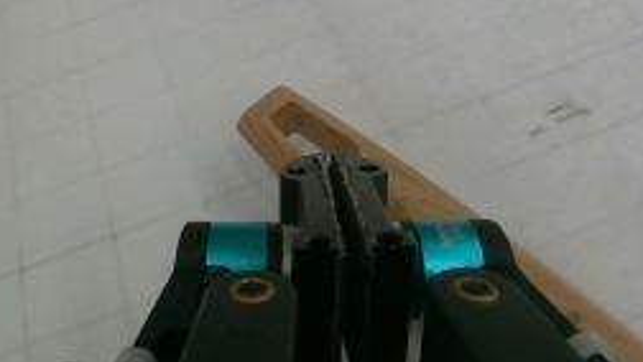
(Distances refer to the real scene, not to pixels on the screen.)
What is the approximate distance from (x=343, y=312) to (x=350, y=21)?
0.337ft

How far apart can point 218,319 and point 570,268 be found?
0.272 ft

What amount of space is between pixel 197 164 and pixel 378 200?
6.6cm

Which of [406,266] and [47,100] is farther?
[47,100]

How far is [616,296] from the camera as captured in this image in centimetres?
11.3

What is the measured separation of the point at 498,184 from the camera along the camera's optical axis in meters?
0.128

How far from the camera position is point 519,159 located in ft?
0.430

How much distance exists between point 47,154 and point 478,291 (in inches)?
4.76

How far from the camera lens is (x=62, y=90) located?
0.156m

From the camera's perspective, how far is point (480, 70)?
0.476 feet

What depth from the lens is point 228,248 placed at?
83 mm

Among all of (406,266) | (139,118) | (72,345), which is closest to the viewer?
(406,266)

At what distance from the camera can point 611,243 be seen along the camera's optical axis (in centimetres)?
11.9

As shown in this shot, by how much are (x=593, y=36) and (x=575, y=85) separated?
17 mm

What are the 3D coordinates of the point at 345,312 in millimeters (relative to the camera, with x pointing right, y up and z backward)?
(3, -19, -82)

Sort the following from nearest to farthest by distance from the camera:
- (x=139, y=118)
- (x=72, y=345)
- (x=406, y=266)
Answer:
(x=406, y=266) < (x=72, y=345) < (x=139, y=118)

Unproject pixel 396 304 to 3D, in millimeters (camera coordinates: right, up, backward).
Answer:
(10, -17, -76)

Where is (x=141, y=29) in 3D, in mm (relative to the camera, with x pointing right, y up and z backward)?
(-55, 46, -165)

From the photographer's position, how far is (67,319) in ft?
0.391

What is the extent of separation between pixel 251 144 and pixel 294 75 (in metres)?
0.026

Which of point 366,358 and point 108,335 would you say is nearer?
point 366,358

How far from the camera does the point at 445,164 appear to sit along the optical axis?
13.2 cm

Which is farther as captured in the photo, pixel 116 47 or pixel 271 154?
pixel 116 47
